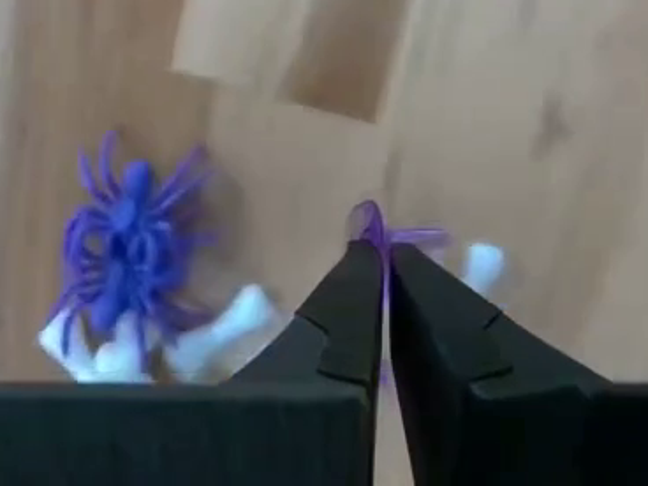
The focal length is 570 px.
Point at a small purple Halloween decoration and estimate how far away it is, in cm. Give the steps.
Position in the image: (129, 242)
Opposite edges: (65, 242), (204, 244)
Apparent size = √((204 − 65)² + (244 − 242)²) = 139 px
Real size ≈ 2.7 cm
Distance = focal length × real size / apparent size = 570 × 2.7 / 139 = 11.1 cm
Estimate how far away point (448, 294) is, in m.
0.081
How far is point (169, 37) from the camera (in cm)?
11.3
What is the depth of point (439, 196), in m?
0.122
